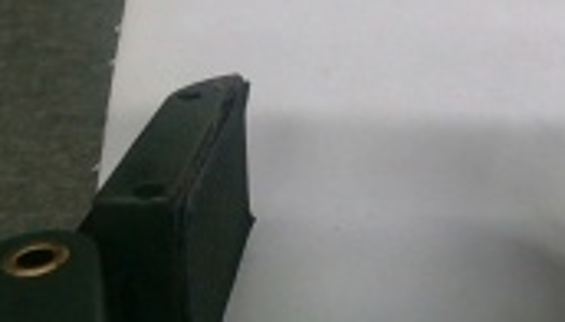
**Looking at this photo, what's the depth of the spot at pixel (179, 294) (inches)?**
about 2.8 inches

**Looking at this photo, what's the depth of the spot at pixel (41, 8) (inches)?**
about 40.5 inches

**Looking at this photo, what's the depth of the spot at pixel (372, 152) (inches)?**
about 4.9 inches

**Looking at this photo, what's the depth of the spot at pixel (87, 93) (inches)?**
about 37.7 inches

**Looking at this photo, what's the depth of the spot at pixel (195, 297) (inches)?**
about 2.9 inches

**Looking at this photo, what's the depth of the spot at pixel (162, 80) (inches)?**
about 5.2 inches

